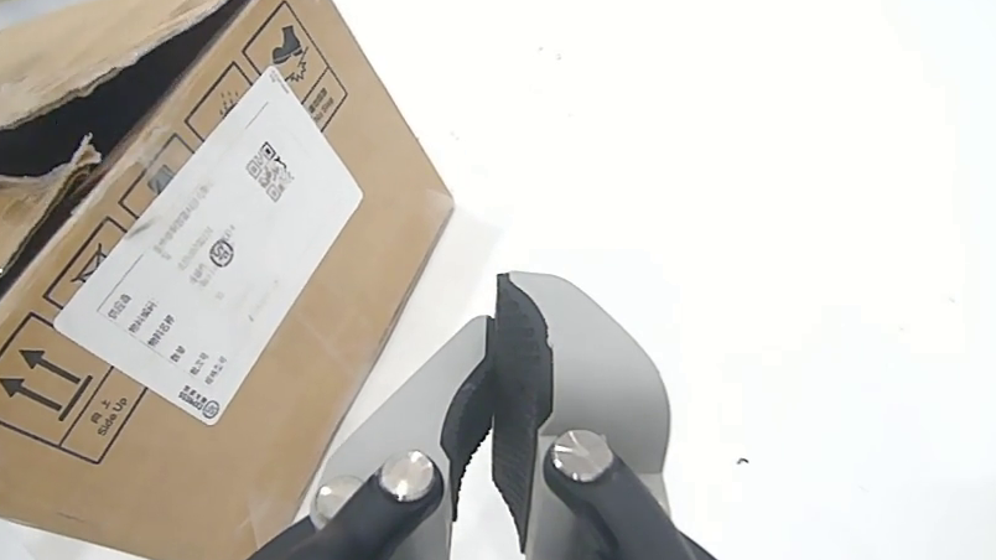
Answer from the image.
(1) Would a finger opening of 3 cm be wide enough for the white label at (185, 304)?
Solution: No
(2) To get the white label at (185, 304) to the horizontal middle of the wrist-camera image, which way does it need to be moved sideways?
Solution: right
